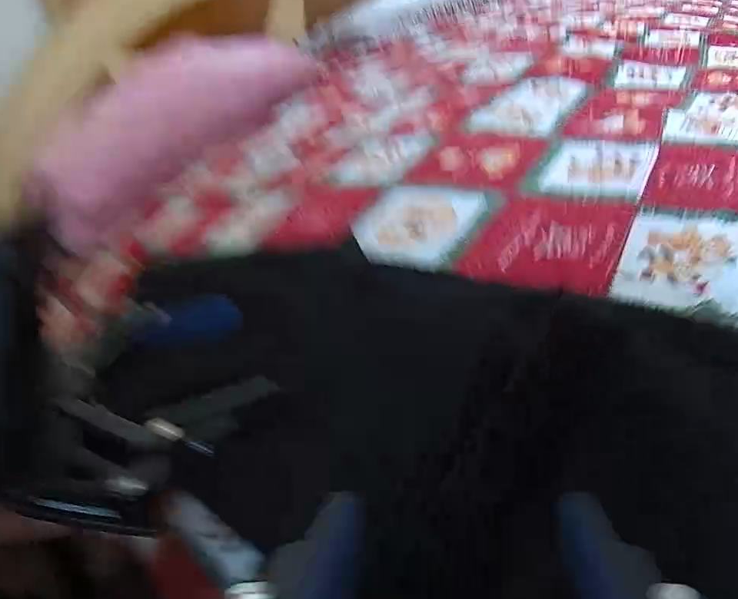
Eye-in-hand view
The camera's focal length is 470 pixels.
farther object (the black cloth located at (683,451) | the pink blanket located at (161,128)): the pink blanket
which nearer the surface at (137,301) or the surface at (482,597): the surface at (482,597)
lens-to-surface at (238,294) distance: 29.8 centimeters
